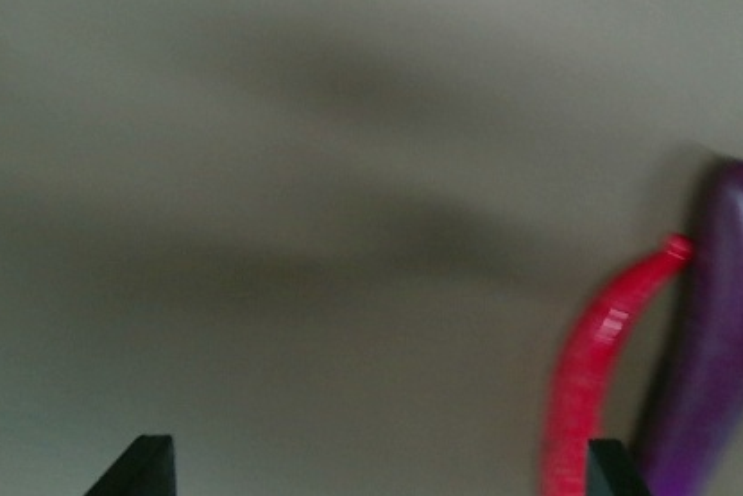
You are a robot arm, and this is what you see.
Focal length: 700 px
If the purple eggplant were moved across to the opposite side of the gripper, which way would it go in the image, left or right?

left

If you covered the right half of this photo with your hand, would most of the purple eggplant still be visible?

no

